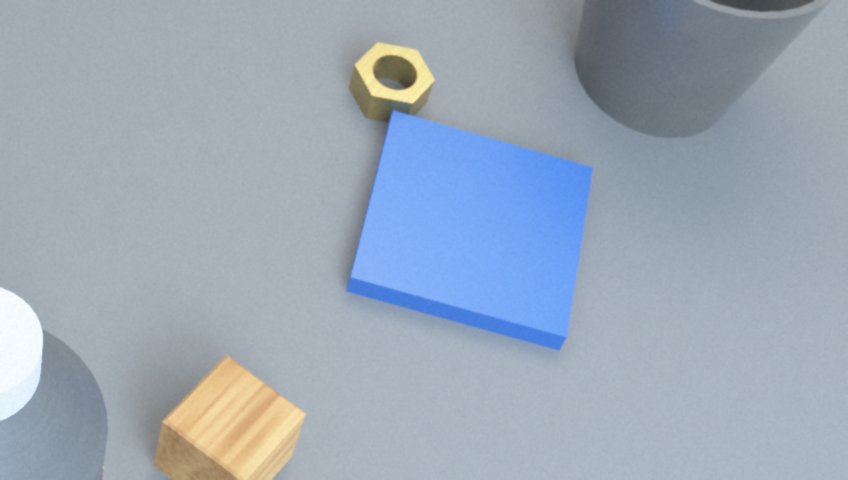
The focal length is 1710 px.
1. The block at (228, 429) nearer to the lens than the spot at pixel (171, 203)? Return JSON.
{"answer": true}
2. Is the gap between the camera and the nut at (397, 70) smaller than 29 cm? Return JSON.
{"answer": false}
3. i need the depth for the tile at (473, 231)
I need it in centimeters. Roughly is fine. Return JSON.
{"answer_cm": 59}
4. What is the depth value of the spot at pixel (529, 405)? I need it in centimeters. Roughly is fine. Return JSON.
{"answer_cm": 57}
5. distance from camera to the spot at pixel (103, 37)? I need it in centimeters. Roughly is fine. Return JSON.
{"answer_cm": 62}
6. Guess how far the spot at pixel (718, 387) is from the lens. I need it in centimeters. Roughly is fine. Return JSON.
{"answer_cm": 59}
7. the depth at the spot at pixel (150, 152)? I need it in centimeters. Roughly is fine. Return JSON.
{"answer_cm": 59}
